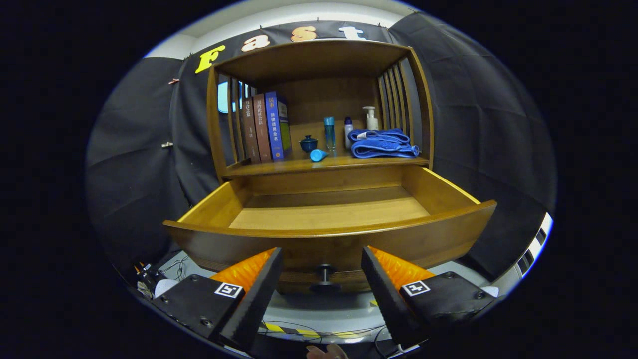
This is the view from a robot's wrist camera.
nearer of the pulled-out drawer at pixel x=329, y=234 and pixel x=251, y=110 ... pulled-out drawer at pixel x=329, y=234
nearer of the folded towel at pixel x=383, y=142 and pixel x=207, y=219 ... pixel x=207, y=219
nearer of pixel x=434, y=190 and pixel x=387, y=241 ... pixel x=387, y=241
nearer of pixel x=274, y=103 and pixel x=283, y=137 ... pixel x=274, y=103
pixel x=276, y=134 z-depth (cm) ... 49.7
Distance (the pulled-out drawer at pixel x=329, y=234, the folded towel at pixel x=383, y=142) (cm) ... 33.0
